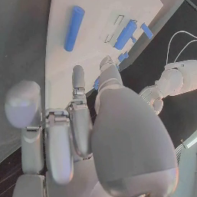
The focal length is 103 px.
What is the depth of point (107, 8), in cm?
13.9
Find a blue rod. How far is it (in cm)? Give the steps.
Pixel: (75, 28)
Edges: (68, 50), (79, 6)
Apparent size = sqrt((79 - 68)^2 + (50 - 6)^2) = 45 px
Physical size: about 4.8 cm
Depth = focal length * physical size / apparent size = 103 * 4.8 / 45 = 11.0 cm
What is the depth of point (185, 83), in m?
0.342
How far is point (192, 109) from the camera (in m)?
0.825
